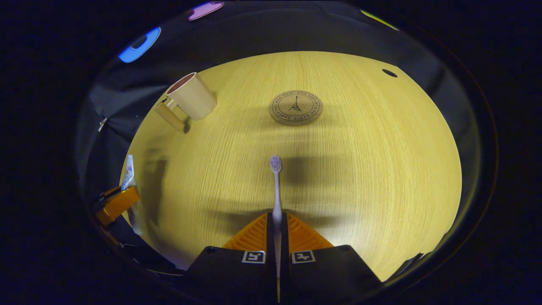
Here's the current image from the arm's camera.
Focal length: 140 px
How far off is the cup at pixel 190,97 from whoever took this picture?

20.6 cm

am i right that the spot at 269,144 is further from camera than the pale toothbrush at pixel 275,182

Yes

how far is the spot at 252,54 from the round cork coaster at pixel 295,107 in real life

38.1 cm

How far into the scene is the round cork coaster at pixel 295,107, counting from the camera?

21.2 cm

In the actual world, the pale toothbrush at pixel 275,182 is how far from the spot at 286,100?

16.3 cm

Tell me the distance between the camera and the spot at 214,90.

29.9 cm

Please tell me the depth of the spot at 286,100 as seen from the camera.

22.4 cm

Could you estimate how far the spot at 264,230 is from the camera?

10.4 cm

